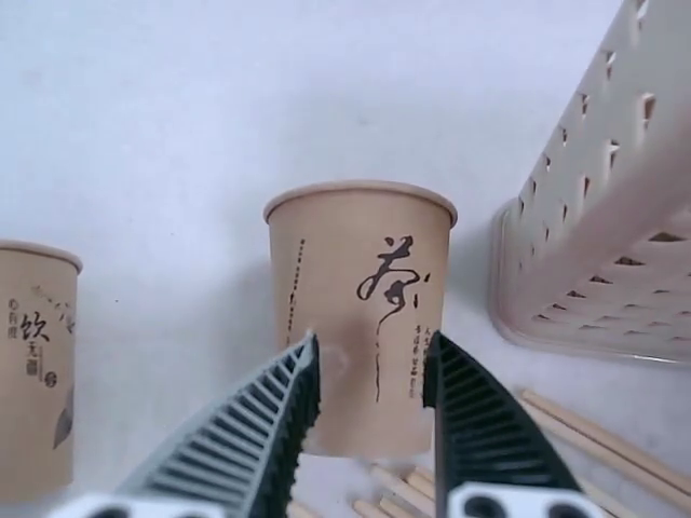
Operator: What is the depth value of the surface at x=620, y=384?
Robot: 20.2 cm
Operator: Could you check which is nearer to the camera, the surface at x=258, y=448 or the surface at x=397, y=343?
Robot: the surface at x=258, y=448
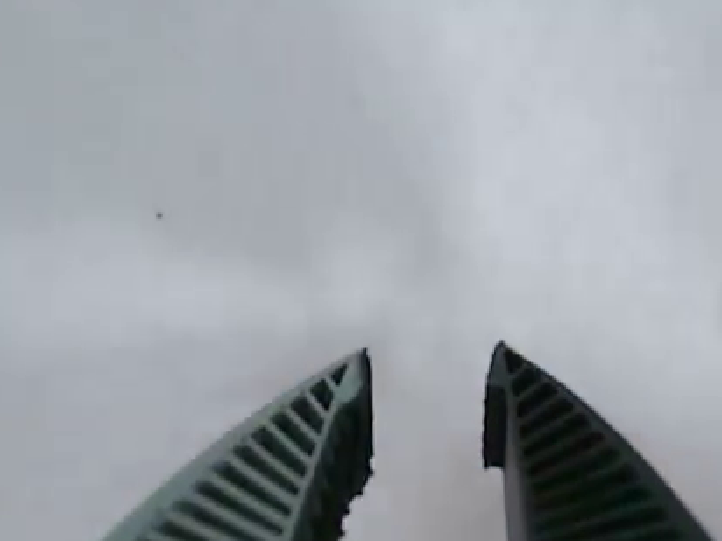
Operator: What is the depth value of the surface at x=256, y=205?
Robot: 14.0 cm
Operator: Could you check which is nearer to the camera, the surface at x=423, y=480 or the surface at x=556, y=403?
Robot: the surface at x=556, y=403
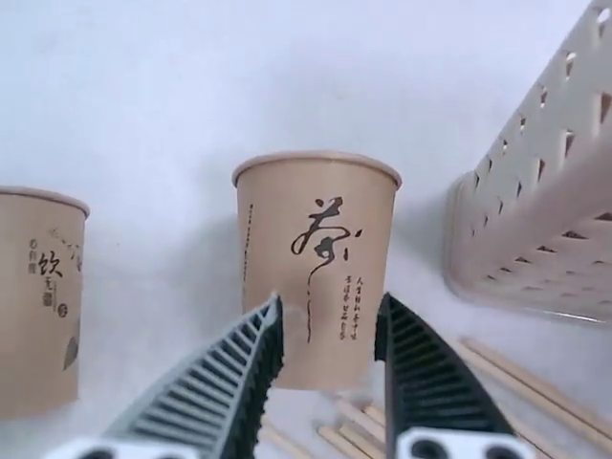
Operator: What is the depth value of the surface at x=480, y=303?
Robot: 21.3 cm
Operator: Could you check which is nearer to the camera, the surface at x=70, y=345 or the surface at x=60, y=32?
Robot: the surface at x=70, y=345
